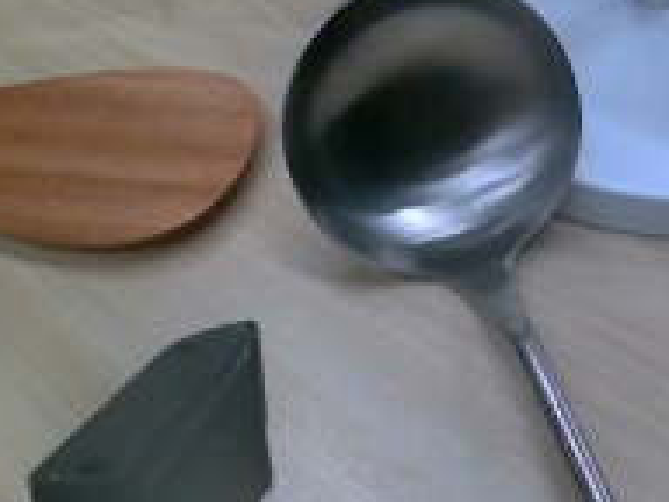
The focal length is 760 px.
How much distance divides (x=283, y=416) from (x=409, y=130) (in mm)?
71

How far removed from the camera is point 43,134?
23.5 centimetres

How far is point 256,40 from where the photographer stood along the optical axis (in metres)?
0.272

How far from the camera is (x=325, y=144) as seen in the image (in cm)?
18.0

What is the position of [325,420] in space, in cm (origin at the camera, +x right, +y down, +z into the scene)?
(-0.1, 3.7, 16.5)

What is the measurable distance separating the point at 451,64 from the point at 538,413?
0.082 metres

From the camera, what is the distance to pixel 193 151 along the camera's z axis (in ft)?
0.724

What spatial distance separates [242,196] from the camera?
21.8cm

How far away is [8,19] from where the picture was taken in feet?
0.977

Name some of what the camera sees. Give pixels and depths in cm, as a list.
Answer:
- steel ladle (433, 116): 17.8 cm
- wooden spatula (50, 151): 22.9 cm

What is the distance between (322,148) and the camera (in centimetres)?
18.0

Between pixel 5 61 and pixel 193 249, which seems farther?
pixel 5 61

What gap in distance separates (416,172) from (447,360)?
1.76 inches

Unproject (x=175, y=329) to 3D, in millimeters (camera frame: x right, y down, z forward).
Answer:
(-36, 19, 188)

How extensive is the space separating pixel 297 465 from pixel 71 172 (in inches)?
4.30

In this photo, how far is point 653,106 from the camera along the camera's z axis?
20.8 cm

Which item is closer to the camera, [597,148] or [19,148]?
[597,148]

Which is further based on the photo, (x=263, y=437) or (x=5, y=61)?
(x=5, y=61)
